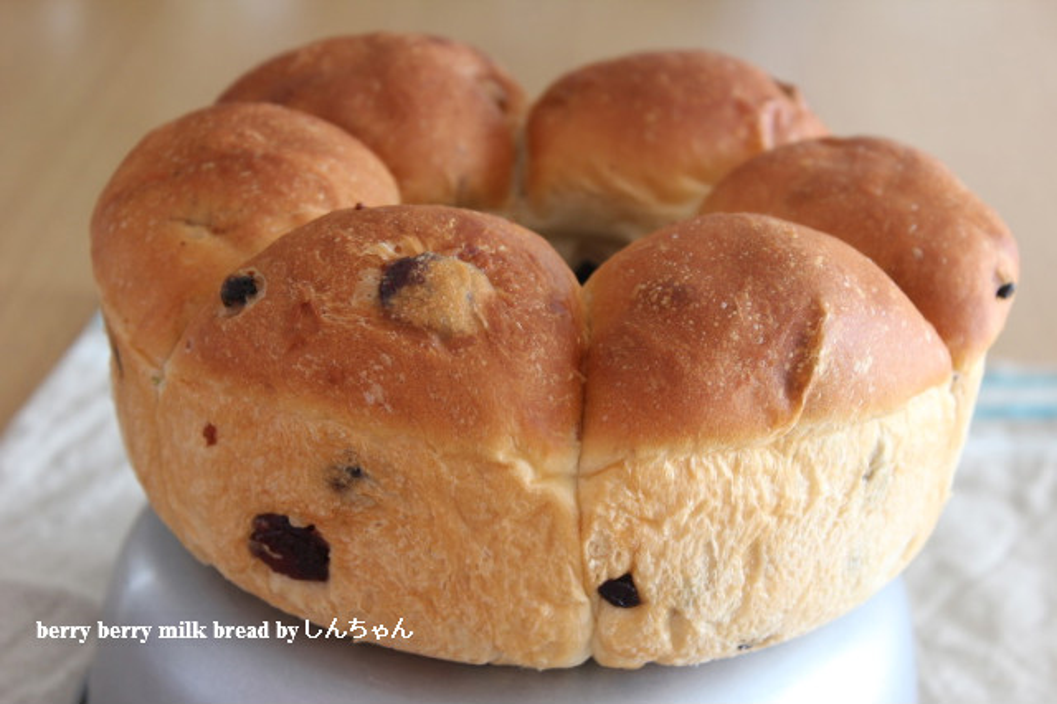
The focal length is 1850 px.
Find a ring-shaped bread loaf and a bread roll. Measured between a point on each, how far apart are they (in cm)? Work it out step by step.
Ring-shaped bread loaf: at (529, 372), depth ≈ 34.2 cm
Bread roll: at (390, 432), depth ≈ 34.1 cm
Gap in the image plane ≈ 2.8 cm
Depth gap = 34.2 − 34.1 = 0.1 cm
Straight-line distance = √(gap in the image plane² + depth gap²) = √(2.8² + 0.1²) = 2.8 cm
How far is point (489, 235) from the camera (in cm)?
35.9
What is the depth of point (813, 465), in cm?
35.1
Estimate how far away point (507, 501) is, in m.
0.344
